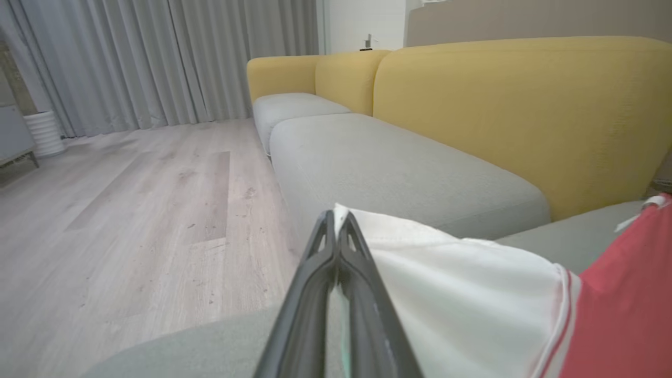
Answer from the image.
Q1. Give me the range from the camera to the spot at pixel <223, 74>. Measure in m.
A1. 2.95 m

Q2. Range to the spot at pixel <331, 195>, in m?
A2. 0.60 m

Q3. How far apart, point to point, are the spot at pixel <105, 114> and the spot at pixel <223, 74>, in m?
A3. 1.35 m

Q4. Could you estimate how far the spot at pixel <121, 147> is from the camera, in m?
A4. 2.27 m

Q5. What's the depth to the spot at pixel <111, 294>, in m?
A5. 0.79 m

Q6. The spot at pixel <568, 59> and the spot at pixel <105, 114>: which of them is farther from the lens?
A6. the spot at pixel <105, 114>

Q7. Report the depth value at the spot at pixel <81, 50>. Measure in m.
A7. 2.42 m

